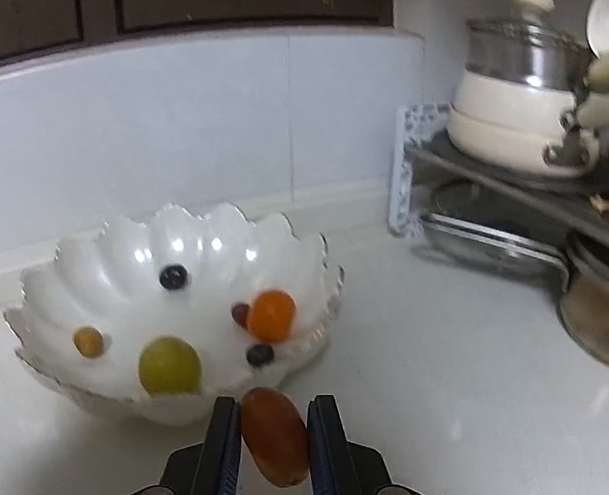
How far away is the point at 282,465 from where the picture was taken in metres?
0.112

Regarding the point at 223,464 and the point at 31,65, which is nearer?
the point at 223,464

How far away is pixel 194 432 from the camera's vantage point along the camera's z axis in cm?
31.6

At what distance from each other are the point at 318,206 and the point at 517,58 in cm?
29.8

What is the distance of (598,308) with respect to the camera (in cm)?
36.4

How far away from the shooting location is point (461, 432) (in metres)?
0.315

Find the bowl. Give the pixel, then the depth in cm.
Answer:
(56,287), 39.9 cm

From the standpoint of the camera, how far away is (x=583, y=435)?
299 millimetres

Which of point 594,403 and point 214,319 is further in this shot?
point 214,319

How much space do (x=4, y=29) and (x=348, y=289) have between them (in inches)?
19.08

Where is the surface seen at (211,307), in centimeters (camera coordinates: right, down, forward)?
(-9.0, 5.8, 44.1)

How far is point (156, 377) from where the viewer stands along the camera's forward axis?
0.313m

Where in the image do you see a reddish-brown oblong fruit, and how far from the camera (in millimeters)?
(275, 438), 114 millimeters

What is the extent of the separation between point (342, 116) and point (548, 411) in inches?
15.69

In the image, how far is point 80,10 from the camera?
433 mm

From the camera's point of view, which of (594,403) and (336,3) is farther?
(336,3)

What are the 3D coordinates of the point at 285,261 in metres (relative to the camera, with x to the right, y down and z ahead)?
(-0.018, 0.014, 0.449)

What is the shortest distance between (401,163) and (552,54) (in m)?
0.218

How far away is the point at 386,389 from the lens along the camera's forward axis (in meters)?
0.357
